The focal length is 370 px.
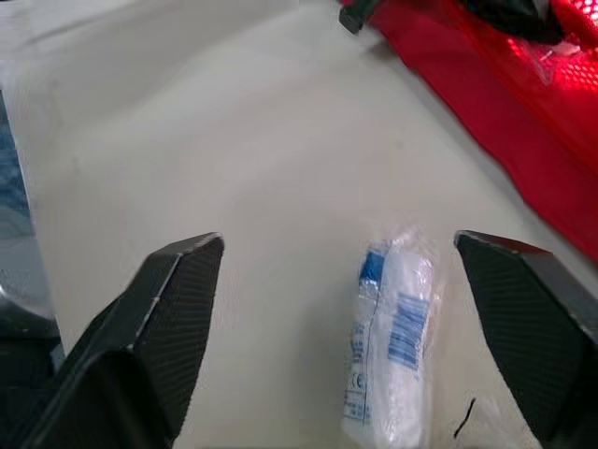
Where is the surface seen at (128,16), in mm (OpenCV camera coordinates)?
(-112, -133, 233)

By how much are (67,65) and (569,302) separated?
0.897 feet

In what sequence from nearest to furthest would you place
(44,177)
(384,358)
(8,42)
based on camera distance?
(384,358) → (44,177) → (8,42)

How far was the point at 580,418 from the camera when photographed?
0.059 m

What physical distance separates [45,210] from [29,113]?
0.239ft

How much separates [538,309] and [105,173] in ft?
0.622

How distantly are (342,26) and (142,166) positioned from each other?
13.2 cm

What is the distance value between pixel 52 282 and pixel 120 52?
142mm

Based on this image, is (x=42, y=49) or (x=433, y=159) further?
(x=42, y=49)

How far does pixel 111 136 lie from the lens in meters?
0.193

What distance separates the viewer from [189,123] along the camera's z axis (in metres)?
0.189

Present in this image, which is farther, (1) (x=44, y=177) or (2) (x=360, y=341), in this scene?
(1) (x=44, y=177)

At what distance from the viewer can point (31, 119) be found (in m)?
0.209

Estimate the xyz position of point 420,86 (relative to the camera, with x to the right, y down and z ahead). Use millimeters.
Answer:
(58, -67, 179)

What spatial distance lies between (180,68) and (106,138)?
57 mm

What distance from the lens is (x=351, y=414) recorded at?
0.400ft

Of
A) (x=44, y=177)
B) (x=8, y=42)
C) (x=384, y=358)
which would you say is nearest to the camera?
(x=384, y=358)

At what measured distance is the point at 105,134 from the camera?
0.194 m

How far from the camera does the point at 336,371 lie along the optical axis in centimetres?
12.9

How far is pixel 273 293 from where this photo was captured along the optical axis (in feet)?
0.471

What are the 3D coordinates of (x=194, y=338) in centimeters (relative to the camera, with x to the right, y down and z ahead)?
(-2.3, 2.4, 7.7)

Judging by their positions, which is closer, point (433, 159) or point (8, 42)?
point (433, 159)

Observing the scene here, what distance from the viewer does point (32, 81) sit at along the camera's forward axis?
22.2cm
